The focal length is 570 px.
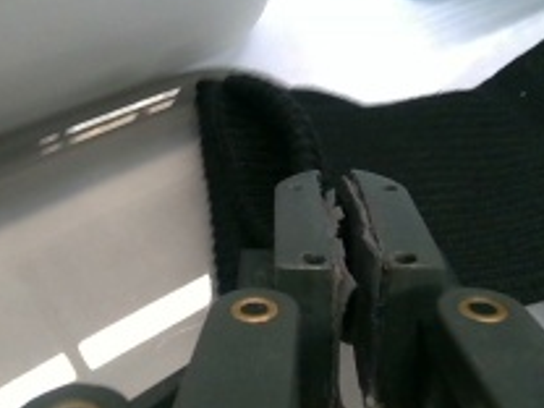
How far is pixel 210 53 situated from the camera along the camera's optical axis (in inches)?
6.80

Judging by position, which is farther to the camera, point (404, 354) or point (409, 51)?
point (409, 51)

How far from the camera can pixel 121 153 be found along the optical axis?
153 millimetres

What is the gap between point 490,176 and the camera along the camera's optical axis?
0.547 ft

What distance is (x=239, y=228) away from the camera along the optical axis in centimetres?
13.5

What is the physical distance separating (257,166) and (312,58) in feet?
0.219

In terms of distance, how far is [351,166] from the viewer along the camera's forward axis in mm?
151

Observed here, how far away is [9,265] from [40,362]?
0.95 inches

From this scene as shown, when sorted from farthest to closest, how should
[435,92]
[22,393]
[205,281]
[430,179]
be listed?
[435,92] > [430,179] > [205,281] > [22,393]

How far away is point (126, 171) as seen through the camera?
15.1 cm

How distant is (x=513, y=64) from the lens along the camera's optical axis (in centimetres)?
19.8

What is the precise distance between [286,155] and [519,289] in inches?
2.54

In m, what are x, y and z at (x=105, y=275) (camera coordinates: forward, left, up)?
(0.135, 0.039, -0.017)

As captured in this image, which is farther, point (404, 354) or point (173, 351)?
point (173, 351)

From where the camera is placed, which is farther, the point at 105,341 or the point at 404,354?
the point at 105,341

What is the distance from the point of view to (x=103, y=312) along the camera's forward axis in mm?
131

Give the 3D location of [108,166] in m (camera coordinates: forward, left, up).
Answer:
(0.150, 0.043, 0.010)

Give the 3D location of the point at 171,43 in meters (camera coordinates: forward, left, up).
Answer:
(0.154, 0.027, 0.044)

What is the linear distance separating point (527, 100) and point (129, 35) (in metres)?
0.132

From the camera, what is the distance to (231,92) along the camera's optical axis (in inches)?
6.14

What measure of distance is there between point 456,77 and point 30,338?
0.540 ft

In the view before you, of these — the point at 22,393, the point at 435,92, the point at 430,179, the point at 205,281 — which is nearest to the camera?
the point at 22,393

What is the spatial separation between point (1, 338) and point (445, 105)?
13.9cm
